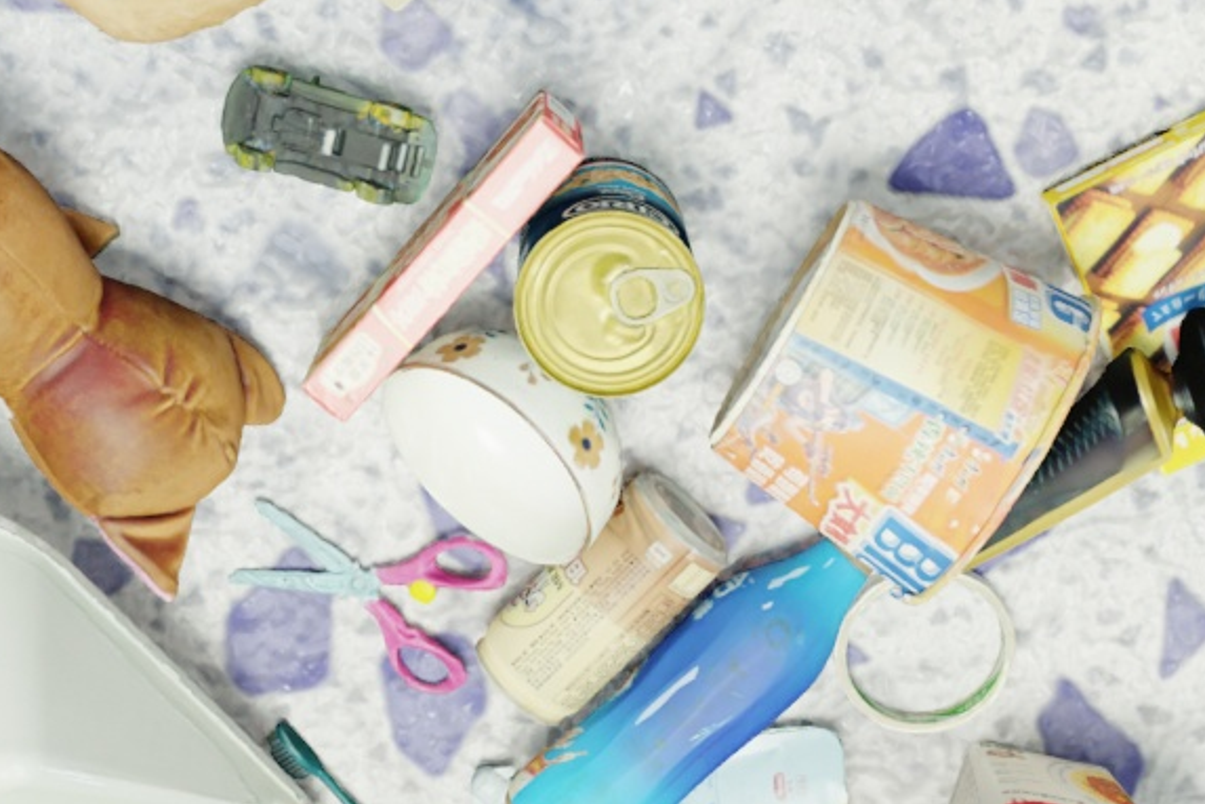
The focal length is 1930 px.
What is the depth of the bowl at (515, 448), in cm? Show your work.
Edge pixels: (398, 367), (608, 521)
True span ≈ 11.3 cm
Span in the image = √((608 - 398)² + (521 - 367)²) = 260 px
Depth = focal length × true span / span in the image = 1930 × 11.3 / 260 = 83.9 cm
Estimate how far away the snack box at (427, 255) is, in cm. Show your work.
Edge pixels: (572, 115), (315, 403)
True span ≈ 16.3 cm
Span in the image = √((572 - 315)² + (403 - 115)²) = 386 px
Depth = focal length × true span / span in the image = 1930 × 16.3 / 386 = 81.5 cm
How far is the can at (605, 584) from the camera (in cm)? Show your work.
Edge pixels: (504, 695), (698, 503)
True span ≈ 12.5 cm
Span in the image = √((698 - 504)² + (695 - 503)²) = 273 px
Depth = focal length × true span / span in the image = 1930 × 12.5 / 273 = 88.4 cm
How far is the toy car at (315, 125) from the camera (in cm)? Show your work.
Edge pixels: (223, 108), (435, 163)
True span ≈ 9.2 cm
Span in the image = √((435 - 223)² + (163 - 108)²) = 219 px
Depth = focal length × true span / span in the image = 1930 × 9.2 / 219 = 81.1 cm
